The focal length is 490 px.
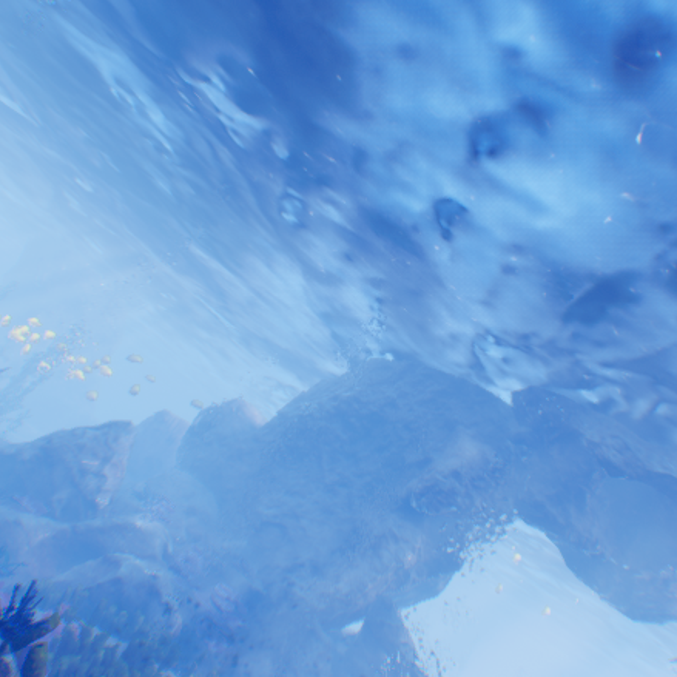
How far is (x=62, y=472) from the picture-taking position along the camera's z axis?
17139mm

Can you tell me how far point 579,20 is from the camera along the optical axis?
6077 mm

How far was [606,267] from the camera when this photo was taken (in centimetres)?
933

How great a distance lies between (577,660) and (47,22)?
290 ft

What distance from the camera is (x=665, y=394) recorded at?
11.4 metres

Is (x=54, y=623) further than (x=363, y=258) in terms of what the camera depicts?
No

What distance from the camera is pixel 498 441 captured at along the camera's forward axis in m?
16.5

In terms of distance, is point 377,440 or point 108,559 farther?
point 377,440

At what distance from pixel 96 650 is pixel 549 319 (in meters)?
11.5

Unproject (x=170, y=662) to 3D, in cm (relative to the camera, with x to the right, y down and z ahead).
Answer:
(-368, 720, 1232)

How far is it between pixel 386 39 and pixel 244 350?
30.3 m

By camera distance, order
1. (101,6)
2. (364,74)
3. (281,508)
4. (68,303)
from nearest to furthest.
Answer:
(364,74) < (101,6) < (281,508) < (68,303)

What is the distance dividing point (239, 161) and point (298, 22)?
623 cm

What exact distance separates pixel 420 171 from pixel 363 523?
11861mm

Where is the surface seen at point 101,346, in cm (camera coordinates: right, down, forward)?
(-2218, 42, 4969)

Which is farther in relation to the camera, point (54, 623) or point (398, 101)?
point (398, 101)

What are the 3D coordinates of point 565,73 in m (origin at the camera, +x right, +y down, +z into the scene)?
(3.41, -3.99, 6.76)

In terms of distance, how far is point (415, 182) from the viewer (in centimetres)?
1082

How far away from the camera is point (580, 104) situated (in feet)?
22.9

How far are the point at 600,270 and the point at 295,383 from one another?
2755 centimetres

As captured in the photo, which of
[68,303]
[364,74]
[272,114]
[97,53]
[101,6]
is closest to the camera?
[364,74]

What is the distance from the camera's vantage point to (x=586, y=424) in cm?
1375

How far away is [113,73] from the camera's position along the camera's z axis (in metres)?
15.4
